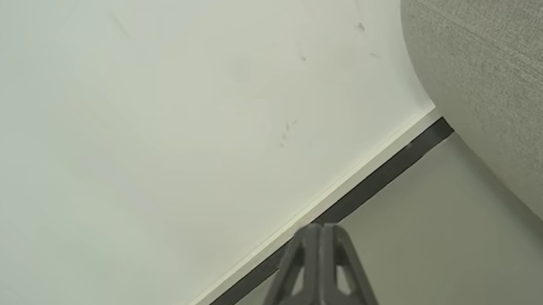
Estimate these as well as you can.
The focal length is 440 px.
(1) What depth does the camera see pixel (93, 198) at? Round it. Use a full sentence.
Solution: Pixel (93, 198) sits 0.74 metres from the camera.
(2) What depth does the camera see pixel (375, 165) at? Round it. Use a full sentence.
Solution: Pixel (375, 165) sits 0.73 metres from the camera.
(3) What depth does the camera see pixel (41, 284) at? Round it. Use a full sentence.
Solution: Pixel (41, 284) sits 0.81 metres from the camera.
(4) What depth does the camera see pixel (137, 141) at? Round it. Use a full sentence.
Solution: Pixel (137, 141) sits 0.70 metres from the camera.
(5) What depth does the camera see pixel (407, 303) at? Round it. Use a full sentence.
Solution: Pixel (407, 303) sits 0.59 metres from the camera.
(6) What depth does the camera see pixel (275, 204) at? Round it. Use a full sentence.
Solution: Pixel (275, 204) sits 0.77 metres from the camera.
